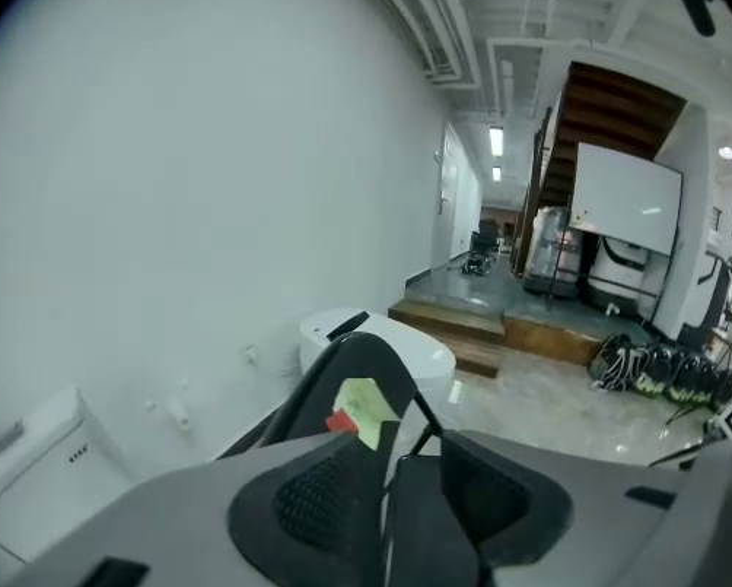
shallower of the point at (394, 243) and the point at (320, 183): the point at (320, 183)
the point at (435, 192) camera distance: 264 cm
depth to the point at (592, 224): 145 cm
distance camera to the point at (286, 145): 89 cm
